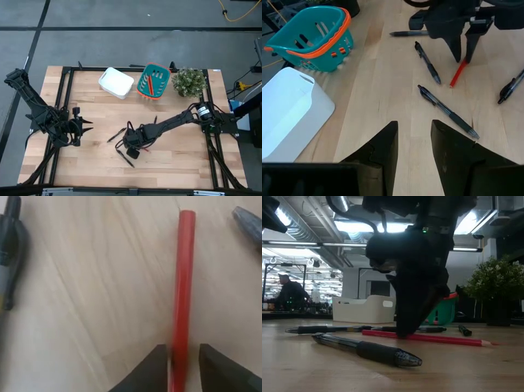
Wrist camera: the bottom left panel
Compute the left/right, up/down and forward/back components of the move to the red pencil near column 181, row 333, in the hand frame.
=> Left 3 millimetres; up 13 millimetres; back 1 millimetre.
